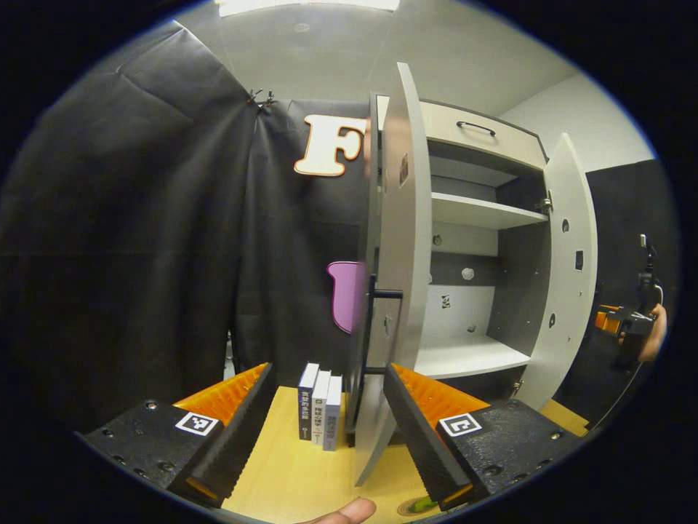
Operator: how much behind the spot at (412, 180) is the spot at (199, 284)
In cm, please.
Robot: The depth gap between the spot at (412, 180) and the farther spot at (199, 284) is 30.9 cm.
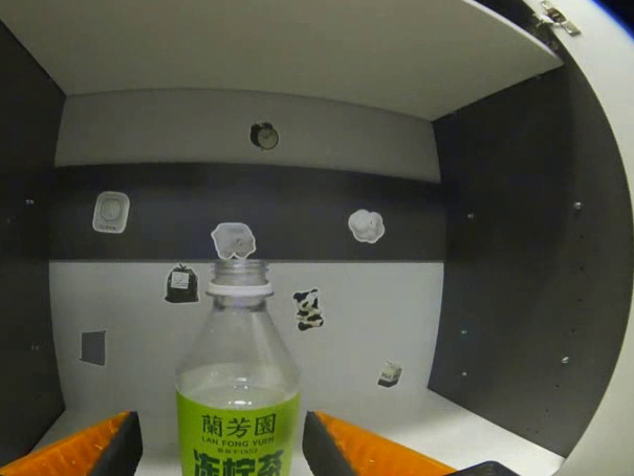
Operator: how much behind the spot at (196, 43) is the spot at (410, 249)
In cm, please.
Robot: The depth gap between the spot at (196, 43) and the farther spot at (410, 249) is 16.4 cm.
